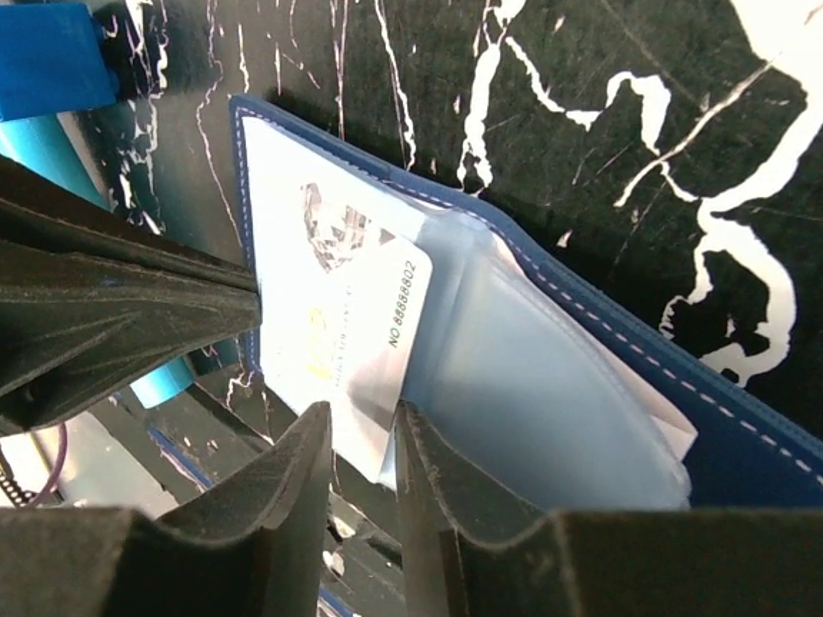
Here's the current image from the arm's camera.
So is the card holder located at column 749, row 456 left of the fingers, or right of them? Answer in a sentence.
Relative to the gripper, the card holder located at column 749, row 456 is on the right.
Report the depth value at the card holder located at column 749, row 456. Answer in a sentence.
The z-distance from the camera to the card holder located at column 749, row 456 is 3.7 inches.
